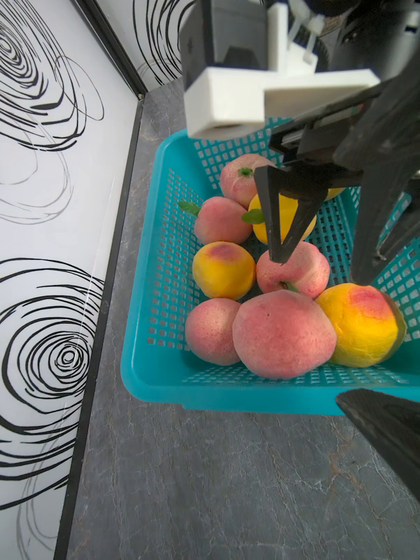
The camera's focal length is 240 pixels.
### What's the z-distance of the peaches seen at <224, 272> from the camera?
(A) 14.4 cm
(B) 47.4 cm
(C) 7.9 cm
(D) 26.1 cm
(D) 26.1 cm

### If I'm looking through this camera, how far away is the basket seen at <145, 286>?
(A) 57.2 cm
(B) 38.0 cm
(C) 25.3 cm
(C) 25.3 cm

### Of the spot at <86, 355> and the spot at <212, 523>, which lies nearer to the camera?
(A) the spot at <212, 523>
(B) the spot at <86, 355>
(A) the spot at <212, 523>

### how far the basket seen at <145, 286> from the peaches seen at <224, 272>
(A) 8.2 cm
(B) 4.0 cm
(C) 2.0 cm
(A) 8.2 cm

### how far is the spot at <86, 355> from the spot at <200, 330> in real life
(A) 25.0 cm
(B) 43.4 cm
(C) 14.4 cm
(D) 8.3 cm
(A) 25.0 cm

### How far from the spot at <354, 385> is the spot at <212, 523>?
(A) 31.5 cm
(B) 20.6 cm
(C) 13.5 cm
(B) 20.6 cm

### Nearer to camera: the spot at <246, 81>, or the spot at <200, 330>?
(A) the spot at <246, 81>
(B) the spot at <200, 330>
(A) the spot at <246, 81>

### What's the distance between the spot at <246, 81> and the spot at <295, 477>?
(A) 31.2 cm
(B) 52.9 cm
(A) 31.2 cm

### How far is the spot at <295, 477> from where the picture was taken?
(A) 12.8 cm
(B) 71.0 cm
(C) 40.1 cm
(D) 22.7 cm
(D) 22.7 cm

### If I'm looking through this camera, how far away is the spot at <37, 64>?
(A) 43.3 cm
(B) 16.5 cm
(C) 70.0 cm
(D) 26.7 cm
(A) 43.3 cm

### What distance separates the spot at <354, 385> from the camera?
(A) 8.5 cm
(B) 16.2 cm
(B) 16.2 cm

